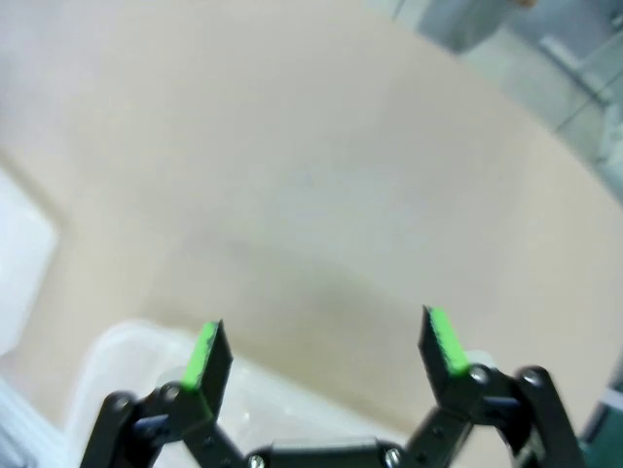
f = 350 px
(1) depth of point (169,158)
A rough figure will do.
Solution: From the viewpoint of this photo, point (169,158) is 31 centimetres away.
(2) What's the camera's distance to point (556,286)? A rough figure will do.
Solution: Point (556,286) has a depth from the camera of 33 centimetres.
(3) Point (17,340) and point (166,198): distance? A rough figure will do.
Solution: The real-world distance between point (17,340) and point (166,198) is approximately 26 centimetres.
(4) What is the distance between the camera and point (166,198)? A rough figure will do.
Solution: The camera is separated from point (166,198) by 31 centimetres.
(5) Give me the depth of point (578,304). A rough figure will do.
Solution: Seen from the camera, point (578,304) lies at a depth of 33 centimetres.
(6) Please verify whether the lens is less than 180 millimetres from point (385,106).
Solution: no
